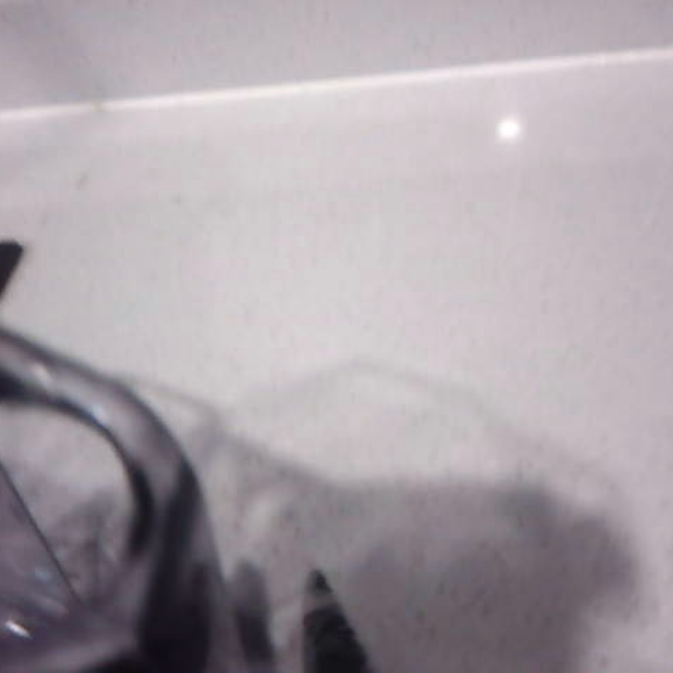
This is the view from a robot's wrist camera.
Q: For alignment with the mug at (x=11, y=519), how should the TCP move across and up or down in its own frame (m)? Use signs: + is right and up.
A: (-0.062, -0.038)
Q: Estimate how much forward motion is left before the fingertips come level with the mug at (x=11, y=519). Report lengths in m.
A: 0.046
